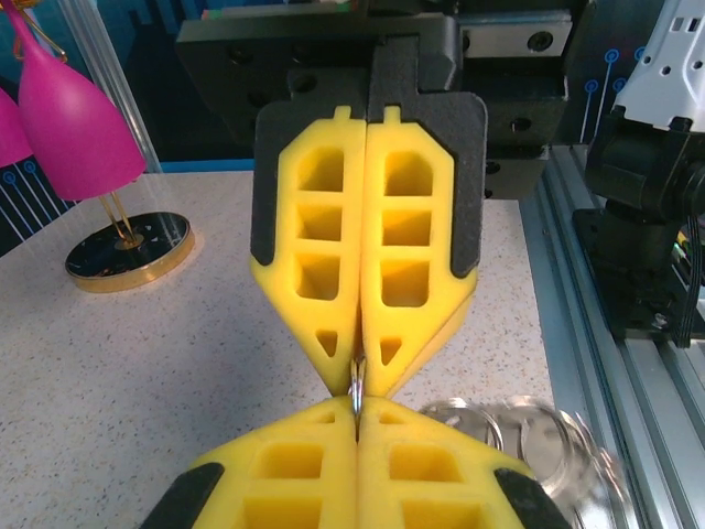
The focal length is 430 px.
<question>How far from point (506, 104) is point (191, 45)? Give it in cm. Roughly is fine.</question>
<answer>8</answer>
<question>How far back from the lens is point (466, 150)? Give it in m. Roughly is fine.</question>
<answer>0.09</answer>
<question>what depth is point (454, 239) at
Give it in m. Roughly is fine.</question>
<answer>0.09</answer>
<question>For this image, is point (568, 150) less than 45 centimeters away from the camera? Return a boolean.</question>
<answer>False</answer>
